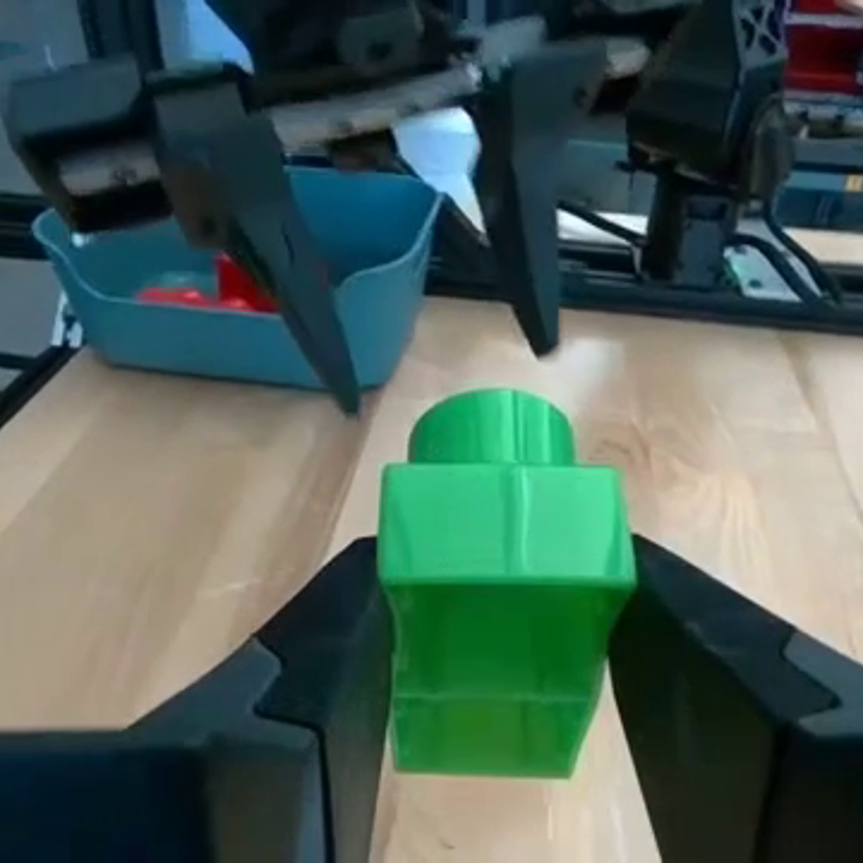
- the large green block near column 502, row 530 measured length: 56 mm
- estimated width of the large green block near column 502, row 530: 29 mm
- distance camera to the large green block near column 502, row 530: 91 mm
